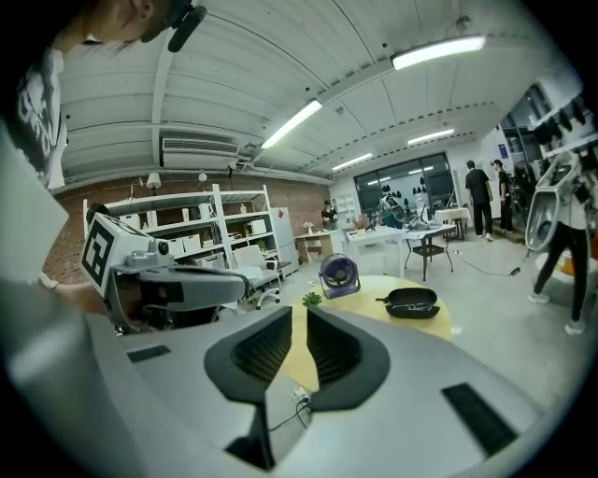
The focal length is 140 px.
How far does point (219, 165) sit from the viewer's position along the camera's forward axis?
7.869 ft

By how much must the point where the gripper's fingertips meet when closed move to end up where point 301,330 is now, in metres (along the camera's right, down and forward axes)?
(0.015, 0.260, 0.308)

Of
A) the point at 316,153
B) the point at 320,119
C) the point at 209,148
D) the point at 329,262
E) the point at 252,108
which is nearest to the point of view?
the point at 329,262

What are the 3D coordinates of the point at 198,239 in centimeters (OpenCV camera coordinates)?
(-148.2, 4.6, 182.5)

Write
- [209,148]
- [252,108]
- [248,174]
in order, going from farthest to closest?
[248,174] → [209,148] → [252,108]

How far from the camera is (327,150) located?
3.42 m

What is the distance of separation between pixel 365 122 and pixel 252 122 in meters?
2.24

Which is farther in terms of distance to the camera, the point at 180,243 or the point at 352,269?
the point at 180,243

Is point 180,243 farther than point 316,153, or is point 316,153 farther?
point 316,153

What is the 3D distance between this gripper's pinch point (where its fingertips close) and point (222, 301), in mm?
69

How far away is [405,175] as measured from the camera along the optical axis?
390.0cm

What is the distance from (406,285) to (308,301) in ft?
1.39

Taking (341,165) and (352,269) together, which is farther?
(341,165)

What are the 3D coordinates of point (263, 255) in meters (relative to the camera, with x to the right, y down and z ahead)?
(-0.667, 0.353, 2.553)

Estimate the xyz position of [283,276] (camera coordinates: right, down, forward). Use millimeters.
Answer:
(-317, 833, 2821)

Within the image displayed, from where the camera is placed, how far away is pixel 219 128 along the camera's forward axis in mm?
1753

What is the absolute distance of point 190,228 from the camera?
82.62 inches

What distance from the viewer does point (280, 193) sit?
3.90 metres

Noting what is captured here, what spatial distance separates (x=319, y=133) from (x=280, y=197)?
194.3 centimetres

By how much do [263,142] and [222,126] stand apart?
2.434 ft

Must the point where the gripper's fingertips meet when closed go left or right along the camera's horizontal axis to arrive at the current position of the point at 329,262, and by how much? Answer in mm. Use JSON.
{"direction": "right", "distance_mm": 128}

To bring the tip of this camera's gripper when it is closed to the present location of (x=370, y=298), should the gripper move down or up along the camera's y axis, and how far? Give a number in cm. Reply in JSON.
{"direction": "down", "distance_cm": 19.2}

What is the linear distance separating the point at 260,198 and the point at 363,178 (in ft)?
13.03

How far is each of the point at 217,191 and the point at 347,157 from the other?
3.80m

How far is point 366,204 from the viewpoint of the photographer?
5015 mm

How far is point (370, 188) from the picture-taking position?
15.732ft

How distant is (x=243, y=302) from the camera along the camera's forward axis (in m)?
2.08
